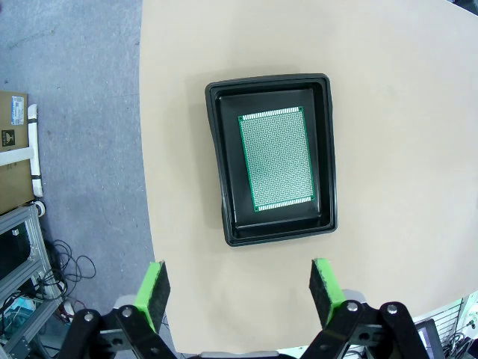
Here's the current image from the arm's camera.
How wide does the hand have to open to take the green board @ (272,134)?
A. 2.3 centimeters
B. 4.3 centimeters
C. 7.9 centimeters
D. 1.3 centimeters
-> C
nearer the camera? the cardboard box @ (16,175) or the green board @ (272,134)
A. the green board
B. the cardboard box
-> A
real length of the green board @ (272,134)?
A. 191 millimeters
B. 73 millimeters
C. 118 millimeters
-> C
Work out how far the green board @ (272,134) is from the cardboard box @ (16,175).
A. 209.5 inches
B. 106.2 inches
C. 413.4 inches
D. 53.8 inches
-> D
